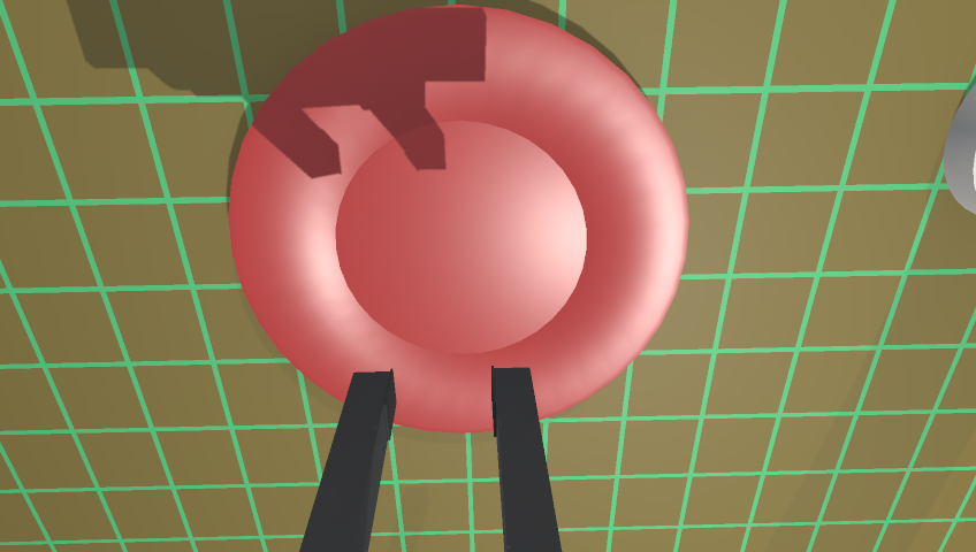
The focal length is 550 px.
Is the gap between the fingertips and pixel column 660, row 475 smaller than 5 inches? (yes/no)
No

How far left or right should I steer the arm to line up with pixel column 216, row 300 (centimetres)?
12.2 centimetres to the left

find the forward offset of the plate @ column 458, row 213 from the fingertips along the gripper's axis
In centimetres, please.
10.8 centimetres

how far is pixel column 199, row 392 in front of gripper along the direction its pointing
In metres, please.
0.113 metres

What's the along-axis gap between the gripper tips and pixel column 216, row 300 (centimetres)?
11.4 centimetres

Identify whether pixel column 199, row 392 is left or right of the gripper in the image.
Left

